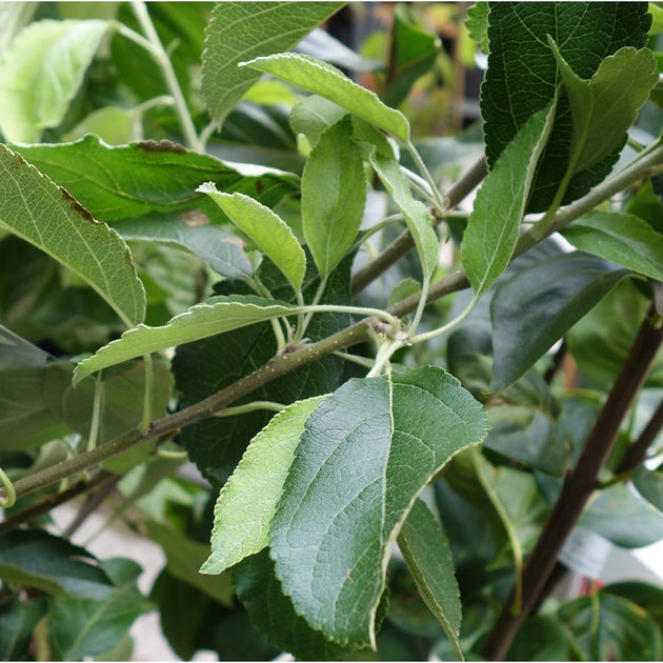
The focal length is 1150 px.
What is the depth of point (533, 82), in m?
0.308
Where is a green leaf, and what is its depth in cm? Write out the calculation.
Pixel: (147, 176)
Edges: (17, 151), (295, 186)
Span in the image = √((295 - 17)² + (186 - 151)²) = 280 px
Physical span ≈ 8.0 cm
Depth = focal length × physical span / span in the image = 1150 × 8.0 / 280 = 32.9 cm
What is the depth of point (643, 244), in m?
0.333
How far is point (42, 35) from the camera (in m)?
0.434
